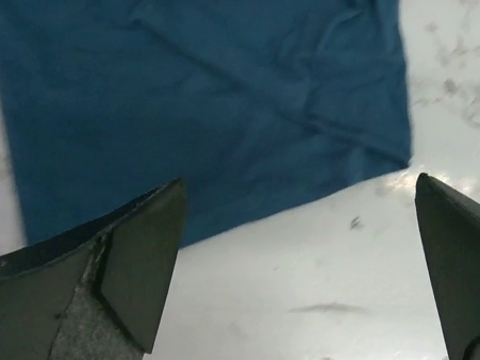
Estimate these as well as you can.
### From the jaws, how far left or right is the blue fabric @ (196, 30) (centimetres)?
Left by 6.9 centimetres

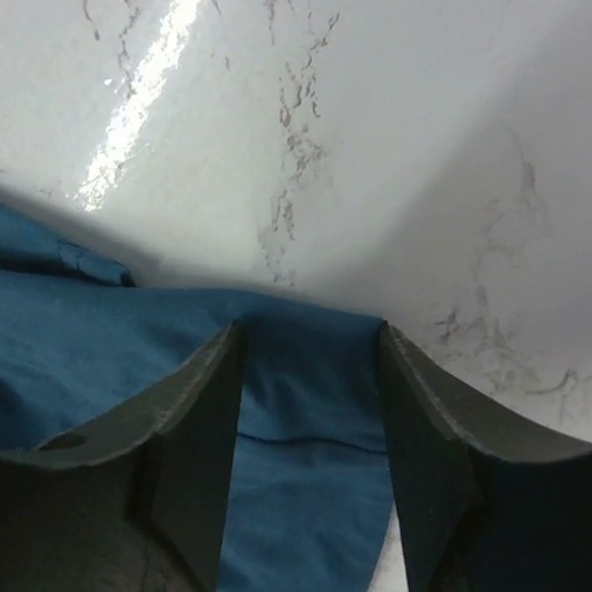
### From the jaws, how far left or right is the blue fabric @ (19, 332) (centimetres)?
Left by 8.5 centimetres

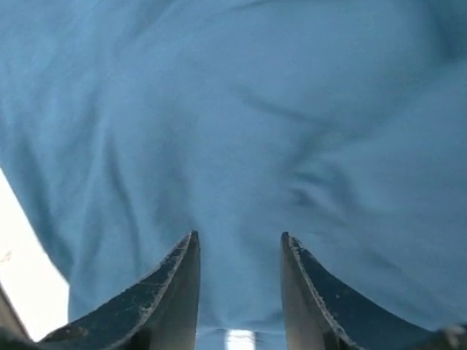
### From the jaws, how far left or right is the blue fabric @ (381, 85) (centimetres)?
Right by 5.3 centimetres

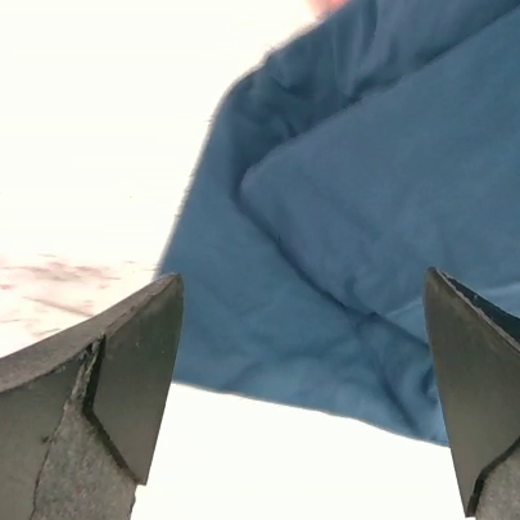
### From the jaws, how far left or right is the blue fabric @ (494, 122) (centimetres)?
Right by 9.2 centimetres

